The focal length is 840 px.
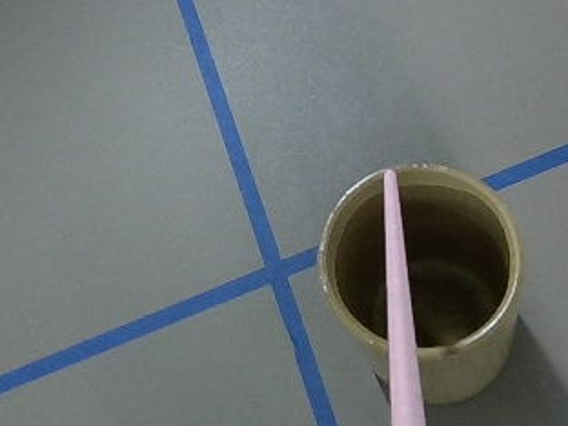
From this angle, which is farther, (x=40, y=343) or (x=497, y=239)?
(x=40, y=343)

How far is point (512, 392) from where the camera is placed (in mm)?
427

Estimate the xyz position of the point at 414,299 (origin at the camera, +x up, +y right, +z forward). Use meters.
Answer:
(-0.044, 0.067, 0.435)

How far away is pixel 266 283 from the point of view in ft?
1.567

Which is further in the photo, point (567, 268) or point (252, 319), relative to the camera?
point (252, 319)

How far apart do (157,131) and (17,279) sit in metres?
0.119

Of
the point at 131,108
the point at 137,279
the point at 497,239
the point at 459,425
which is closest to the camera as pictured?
the point at 497,239

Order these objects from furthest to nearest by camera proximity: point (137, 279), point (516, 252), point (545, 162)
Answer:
1. point (137, 279)
2. point (545, 162)
3. point (516, 252)

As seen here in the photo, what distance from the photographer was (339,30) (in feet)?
1.701

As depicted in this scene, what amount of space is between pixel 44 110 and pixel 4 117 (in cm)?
2.7

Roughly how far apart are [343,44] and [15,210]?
0.224m

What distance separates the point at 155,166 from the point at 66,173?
0.058m

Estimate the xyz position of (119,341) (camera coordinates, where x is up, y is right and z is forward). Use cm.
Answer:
(-7.1, -9.1, 48.7)

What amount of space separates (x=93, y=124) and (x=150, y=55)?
0.186 ft

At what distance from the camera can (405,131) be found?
48.7 centimetres

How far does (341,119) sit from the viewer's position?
0.499 m

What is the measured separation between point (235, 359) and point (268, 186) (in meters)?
0.100

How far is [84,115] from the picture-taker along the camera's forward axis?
54.1 centimetres

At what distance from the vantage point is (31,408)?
19.16 inches

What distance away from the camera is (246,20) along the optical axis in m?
0.536

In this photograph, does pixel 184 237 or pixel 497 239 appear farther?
pixel 184 237

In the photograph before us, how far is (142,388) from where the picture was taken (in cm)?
47.5

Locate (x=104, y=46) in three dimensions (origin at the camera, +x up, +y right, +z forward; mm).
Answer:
(109, -117, 555)
